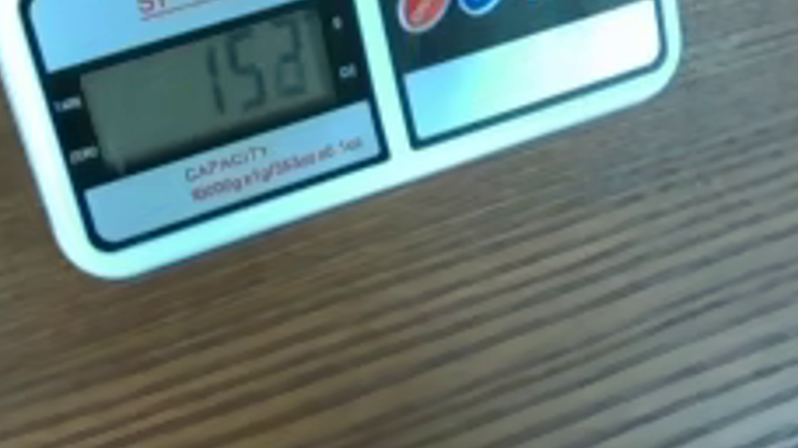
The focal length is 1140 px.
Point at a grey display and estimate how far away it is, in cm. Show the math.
Pixel: (236, 78)
Endpoints: (96, 125), (326, 53)
Span in pixels = √((326 - 96)² + (125 - 53)²) = 241 px
Real span ≈ 5.1 cm
Distance from the camera = focal length × real span / span in pixels = 1140 × 5.1 / 241 = 24.1 cm
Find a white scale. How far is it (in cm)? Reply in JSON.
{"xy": [323, 5], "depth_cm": 23.6}
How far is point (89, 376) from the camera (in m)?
0.252
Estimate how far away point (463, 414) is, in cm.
27.7
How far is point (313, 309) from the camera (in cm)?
26.4
